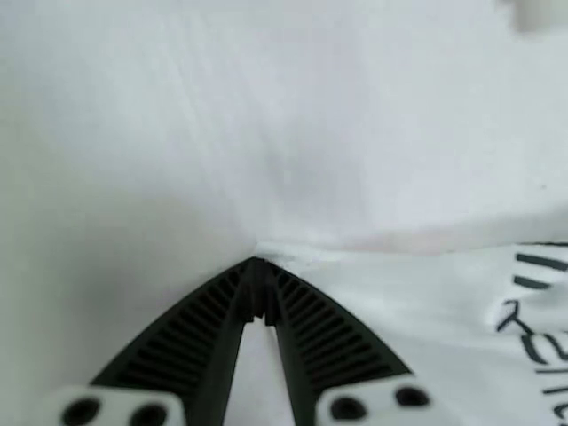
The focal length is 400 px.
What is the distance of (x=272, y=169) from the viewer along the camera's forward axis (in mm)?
126

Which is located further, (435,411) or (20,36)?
(20,36)

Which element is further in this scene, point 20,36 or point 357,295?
point 357,295

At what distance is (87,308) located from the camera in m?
0.142

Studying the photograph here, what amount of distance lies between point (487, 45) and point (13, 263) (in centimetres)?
16.1

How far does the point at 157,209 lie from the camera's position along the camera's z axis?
0.130 meters

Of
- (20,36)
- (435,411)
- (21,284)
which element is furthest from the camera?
(21,284)

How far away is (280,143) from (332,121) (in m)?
0.017

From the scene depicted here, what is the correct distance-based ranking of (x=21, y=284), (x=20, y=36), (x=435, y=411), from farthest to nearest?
(x=21, y=284) → (x=20, y=36) → (x=435, y=411)

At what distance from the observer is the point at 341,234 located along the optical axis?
0.442ft

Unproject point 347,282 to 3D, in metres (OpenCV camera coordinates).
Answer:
(0.022, 0.024, 0.139)

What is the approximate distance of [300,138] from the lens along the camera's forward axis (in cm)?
12.3

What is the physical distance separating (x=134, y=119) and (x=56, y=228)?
46 millimetres

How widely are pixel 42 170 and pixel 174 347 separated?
3.00 inches

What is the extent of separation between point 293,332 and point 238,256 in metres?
0.045

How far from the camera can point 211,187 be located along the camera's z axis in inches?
5.03

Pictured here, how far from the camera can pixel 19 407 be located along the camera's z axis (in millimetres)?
147

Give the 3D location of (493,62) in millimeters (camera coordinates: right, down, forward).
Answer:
(60, -43, 115)

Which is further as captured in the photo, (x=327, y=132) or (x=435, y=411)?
(x=327, y=132)

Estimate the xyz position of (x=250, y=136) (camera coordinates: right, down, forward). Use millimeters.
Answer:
(-10, -23, 122)

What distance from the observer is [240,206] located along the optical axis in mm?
130

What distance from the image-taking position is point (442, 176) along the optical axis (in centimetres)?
12.6
